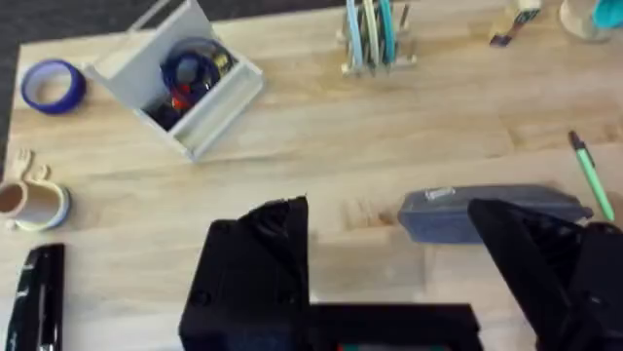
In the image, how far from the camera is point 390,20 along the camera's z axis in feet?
1.667

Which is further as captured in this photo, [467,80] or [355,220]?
[467,80]

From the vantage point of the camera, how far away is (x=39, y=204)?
1.691ft

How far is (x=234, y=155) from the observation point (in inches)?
22.79

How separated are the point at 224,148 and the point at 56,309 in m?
0.335

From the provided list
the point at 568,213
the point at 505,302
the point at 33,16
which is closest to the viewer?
the point at 568,213

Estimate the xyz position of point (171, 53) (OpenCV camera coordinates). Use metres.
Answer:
(-0.207, -0.190, 0.536)

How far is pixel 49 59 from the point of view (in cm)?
63.9

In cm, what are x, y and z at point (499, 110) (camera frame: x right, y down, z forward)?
(31.2, -11.2, 57.9)

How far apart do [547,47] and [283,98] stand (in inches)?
18.13

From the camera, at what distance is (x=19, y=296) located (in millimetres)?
502

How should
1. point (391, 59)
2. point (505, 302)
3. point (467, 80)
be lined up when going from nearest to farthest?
point (505, 302)
point (391, 59)
point (467, 80)

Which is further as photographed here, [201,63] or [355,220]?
[201,63]

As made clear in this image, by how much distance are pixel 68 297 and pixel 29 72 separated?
396mm

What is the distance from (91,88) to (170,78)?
0.614 feet

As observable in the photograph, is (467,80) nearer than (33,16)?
Yes

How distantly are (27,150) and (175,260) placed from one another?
32.6 centimetres

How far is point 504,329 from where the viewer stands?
494 millimetres

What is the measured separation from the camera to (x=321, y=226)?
0.541 metres

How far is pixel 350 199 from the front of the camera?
0.551 metres

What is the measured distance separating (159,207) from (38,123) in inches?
10.76

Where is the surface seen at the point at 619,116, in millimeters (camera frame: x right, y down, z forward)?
(497, -100, 567)

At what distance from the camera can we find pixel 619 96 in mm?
576
